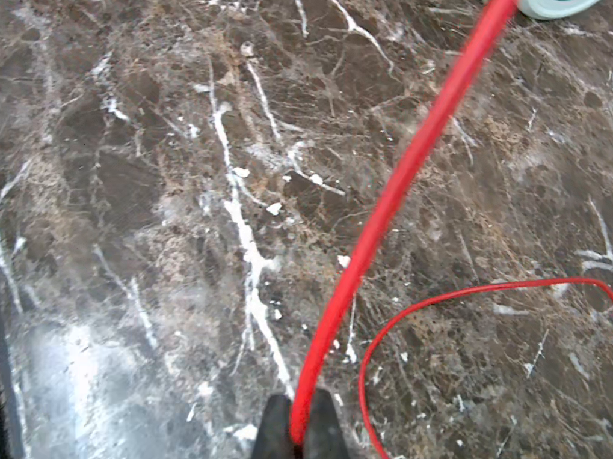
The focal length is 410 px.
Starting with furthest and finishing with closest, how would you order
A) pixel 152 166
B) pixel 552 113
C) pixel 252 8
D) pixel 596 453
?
1. pixel 252 8
2. pixel 552 113
3. pixel 152 166
4. pixel 596 453

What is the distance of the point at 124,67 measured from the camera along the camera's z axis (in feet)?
1.12

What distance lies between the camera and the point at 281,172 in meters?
0.31

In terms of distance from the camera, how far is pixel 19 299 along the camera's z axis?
0.893 feet

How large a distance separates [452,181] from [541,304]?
98 mm

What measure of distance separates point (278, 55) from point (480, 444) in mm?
308

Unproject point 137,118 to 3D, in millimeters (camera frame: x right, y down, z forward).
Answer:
(-139, -87, 323)

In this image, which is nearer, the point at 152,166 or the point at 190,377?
the point at 190,377

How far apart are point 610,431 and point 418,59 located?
28.5 cm

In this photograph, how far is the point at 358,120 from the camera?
0.33 metres

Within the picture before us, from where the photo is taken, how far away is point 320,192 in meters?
0.31

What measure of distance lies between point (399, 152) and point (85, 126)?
25.4 cm

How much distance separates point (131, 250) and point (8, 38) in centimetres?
23.9

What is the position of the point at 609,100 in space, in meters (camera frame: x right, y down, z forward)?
(0.263, -0.106, 0.346)

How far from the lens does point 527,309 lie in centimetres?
28.2

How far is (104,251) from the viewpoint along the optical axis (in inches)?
11.21

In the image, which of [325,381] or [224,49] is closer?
[325,381]

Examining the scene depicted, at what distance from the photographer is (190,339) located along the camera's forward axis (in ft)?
0.88

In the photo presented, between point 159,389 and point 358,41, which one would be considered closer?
point 159,389

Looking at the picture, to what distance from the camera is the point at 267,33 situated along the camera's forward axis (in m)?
0.36

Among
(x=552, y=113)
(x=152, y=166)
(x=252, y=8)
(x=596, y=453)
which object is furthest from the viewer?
(x=252, y=8)

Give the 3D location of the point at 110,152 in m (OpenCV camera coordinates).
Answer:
(-0.155, -0.058, 0.311)

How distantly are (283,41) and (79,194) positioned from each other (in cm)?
21.1
